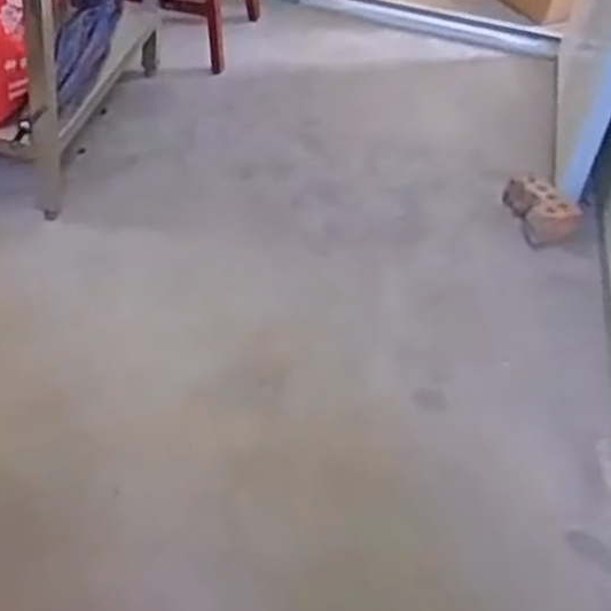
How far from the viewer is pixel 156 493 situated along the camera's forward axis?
4.516 feet

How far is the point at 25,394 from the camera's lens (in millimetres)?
1450

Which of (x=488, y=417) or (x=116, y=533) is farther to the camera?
(x=488, y=417)

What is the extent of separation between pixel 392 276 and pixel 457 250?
0.158 m

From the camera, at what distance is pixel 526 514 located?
1.400 m

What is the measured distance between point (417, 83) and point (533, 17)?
635mm

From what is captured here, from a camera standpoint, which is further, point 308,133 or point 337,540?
point 308,133

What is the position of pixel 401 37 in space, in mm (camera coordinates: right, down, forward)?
(276, -769, 2507)

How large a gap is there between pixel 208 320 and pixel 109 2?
0.842m

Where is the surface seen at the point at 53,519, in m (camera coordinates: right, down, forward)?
(-0.363, 0.302, 1.318)

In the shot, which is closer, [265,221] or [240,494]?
[240,494]

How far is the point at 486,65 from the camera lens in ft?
7.972

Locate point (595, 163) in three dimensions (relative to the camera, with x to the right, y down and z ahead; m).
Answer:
(0.615, -0.308, 1.926)

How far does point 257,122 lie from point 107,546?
43.67 inches

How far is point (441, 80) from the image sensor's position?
7.700 feet

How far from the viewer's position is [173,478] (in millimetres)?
1397

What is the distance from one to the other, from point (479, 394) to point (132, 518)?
0.641 metres

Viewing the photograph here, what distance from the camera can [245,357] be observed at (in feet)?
5.041

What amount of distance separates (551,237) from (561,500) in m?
0.646

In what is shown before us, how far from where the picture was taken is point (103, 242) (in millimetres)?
1754

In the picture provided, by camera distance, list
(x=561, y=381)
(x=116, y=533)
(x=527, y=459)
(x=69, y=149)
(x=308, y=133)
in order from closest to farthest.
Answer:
(x=116, y=533) < (x=527, y=459) < (x=561, y=381) < (x=69, y=149) < (x=308, y=133)

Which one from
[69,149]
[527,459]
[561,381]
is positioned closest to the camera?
[527,459]

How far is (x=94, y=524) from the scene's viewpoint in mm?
1333
